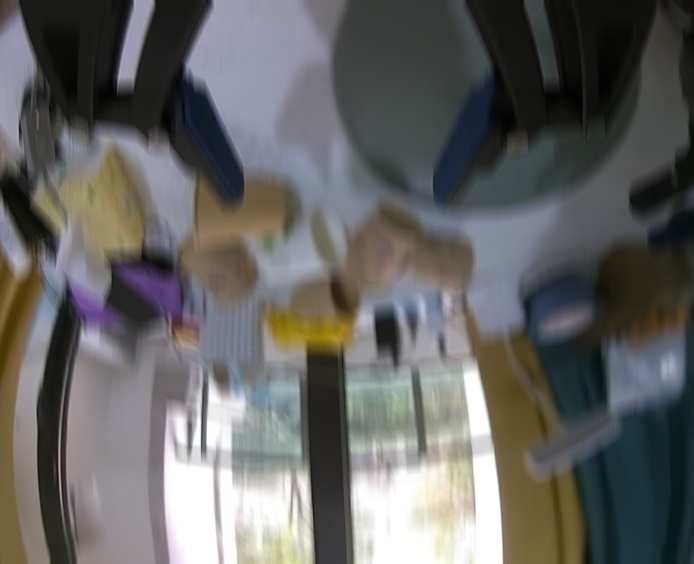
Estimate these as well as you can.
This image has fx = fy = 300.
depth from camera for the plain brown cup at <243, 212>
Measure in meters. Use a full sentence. The camera's distance to the plain brown cup at <243, 212> comes out to 0.24 m.
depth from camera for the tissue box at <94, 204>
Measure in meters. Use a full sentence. The distance between the lens and the tissue box at <94, 204> is 0.19 m.
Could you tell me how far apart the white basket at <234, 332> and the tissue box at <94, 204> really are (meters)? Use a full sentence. The white basket at <234, 332> and the tissue box at <94, 204> sit about 0.29 m from each other.
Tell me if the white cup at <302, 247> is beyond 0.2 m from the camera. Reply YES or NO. YES
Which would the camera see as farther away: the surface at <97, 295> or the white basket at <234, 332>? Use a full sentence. When the surface at <97, 295> and the white basket at <234, 332> are compared by camera distance, the farther is the white basket at <234, 332>.
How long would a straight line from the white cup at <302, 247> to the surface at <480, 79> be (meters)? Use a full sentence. The actual distance between the white cup at <302, 247> and the surface at <480, 79> is close to 0.22 m.
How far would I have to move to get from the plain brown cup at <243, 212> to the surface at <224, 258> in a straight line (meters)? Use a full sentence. A string stretched from the plain brown cup at <243, 212> to the surface at <224, 258> would measure 0.09 m.
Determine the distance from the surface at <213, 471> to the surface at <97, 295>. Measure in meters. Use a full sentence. The real-world distance between the surface at <213, 471> and the surface at <97, 295> is approximately 2.41 m.
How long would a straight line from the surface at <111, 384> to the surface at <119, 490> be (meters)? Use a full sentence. The distance separating the surface at <111, 384> and the surface at <119, 490> is roughly 0.84 m.
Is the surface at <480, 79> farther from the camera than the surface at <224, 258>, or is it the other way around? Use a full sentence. Given the surface at <480, 79> and the surface at <224, 258>, the farther one from the lens is the surface at <224, 258>.
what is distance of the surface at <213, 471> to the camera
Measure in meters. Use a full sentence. The photo places the surface at <213, 471> at a depth of 1.91 m.
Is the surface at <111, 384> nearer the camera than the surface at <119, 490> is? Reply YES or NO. NO
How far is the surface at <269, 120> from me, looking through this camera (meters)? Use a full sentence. The camera is separated from the surface at <269, 120> by 0.21 m.
